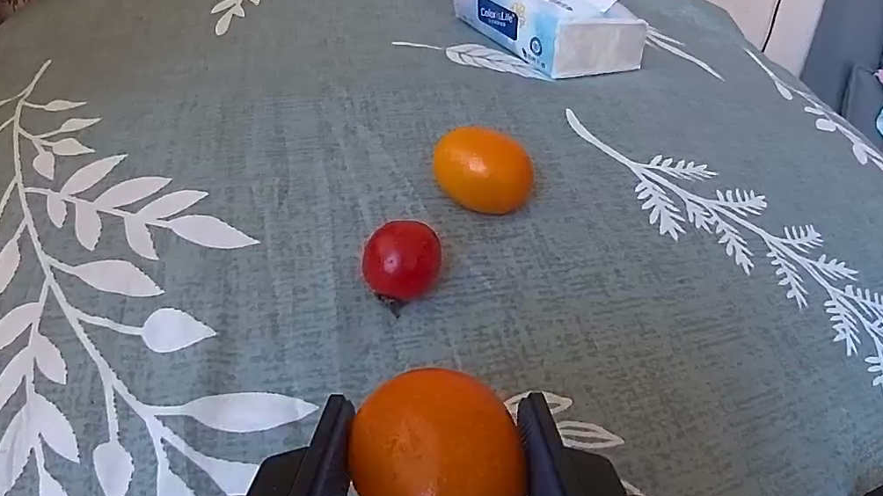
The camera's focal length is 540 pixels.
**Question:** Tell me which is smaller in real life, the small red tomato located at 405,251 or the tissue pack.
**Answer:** the small red tomato

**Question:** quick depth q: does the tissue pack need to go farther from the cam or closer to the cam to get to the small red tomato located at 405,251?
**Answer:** closer

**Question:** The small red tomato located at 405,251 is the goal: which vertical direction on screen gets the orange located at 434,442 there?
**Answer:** up

